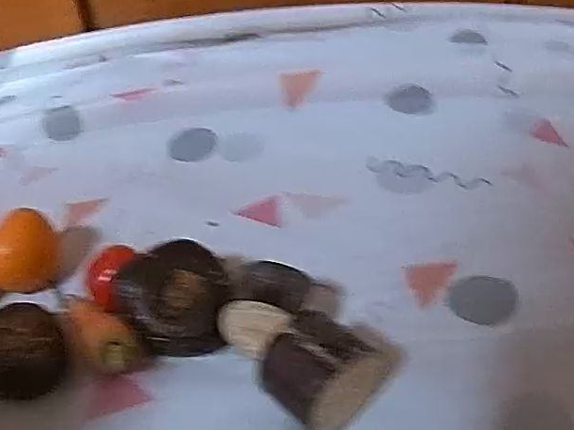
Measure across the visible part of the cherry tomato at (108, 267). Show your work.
Actual size ≈ 2.6 cm
Edge pixels: (96, 303), (117, 244)
Size in the image = sqrt((117 - 96)^2 + (303 - 244)^2) = 63 px
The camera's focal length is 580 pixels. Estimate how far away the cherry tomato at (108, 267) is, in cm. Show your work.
Distance from the camera = focal length * actual size / size in the image = 580 * 2.6 / 63 = 23.9 cm
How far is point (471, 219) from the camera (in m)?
0.28
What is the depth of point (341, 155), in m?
0.32
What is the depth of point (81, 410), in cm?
20.4
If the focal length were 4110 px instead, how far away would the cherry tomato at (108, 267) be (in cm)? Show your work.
Distance from the camera = focal length * actual size / size in the image = 4110 * 2.6 / 63 = 169.6 cm
